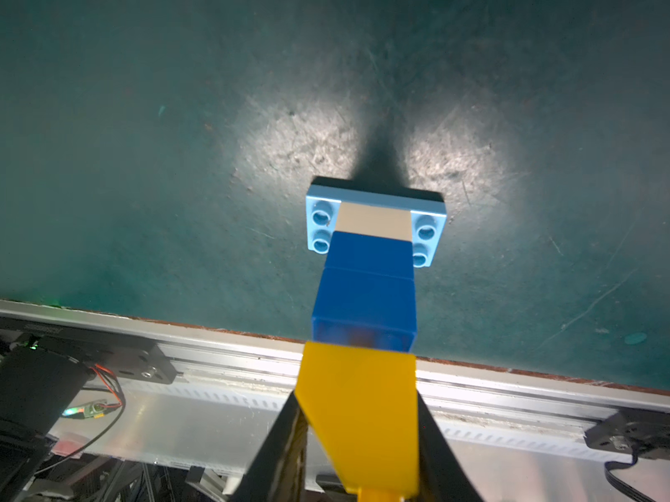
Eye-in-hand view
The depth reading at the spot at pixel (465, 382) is 23.3 centimetres.
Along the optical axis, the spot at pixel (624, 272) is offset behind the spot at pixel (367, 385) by 6.4 centimetres.
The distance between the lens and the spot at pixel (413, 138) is 11.2 centimetres.
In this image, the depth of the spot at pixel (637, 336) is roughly 16.5 centimetres.
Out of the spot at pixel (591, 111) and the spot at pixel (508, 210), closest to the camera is the spot at pixel (591, 111).
